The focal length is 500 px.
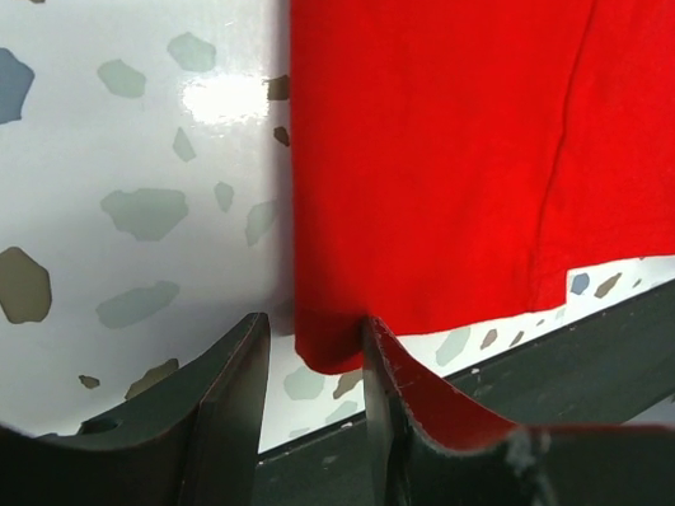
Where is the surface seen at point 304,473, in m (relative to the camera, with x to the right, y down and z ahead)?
(-0.013, 0.088, 0.199)

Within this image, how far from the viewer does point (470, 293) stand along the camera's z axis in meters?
0.187

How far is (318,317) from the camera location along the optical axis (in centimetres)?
15.6

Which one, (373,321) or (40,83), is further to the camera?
(373,321)

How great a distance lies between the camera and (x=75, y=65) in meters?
0.101

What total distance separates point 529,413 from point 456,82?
7.77 inches

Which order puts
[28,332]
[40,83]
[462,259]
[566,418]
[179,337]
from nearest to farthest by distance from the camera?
[40,83] < [28,332] < [179,337] < [462,259] < [566,418]

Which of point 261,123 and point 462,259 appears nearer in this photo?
point 261,123

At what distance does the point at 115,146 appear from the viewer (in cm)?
11.2

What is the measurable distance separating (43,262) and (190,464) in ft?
0.240

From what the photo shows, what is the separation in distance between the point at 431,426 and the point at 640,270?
0.246m

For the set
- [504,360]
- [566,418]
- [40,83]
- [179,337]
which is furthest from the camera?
[566,418]

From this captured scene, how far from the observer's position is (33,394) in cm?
13.0

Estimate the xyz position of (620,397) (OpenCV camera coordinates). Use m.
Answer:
(0.185, 0.094, 0.321)

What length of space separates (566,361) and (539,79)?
0.541 ft

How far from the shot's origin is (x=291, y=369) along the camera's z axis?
0.560 ft

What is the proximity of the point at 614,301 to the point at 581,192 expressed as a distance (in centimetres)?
9.9

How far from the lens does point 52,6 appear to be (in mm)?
95

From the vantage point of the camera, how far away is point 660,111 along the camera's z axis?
20.2 cm

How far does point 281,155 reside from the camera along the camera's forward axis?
132 millimetres

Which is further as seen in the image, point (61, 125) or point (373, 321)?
point (373, 321)

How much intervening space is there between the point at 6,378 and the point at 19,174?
54 millimetres

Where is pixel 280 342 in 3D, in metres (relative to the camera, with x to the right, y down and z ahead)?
(-0.019, 0.029, 0.163)
